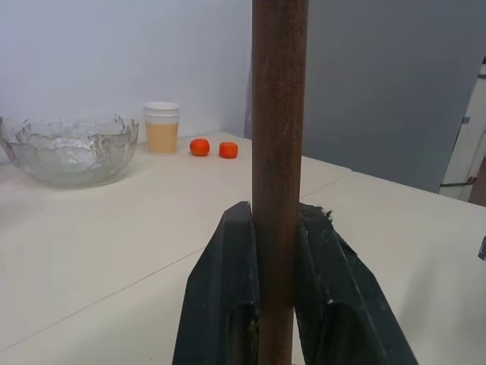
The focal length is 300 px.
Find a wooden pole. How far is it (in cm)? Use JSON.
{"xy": [279, 19], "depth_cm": 6.6}
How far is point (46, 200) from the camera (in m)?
0.406
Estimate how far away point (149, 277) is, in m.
0.276
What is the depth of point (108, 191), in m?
0.449
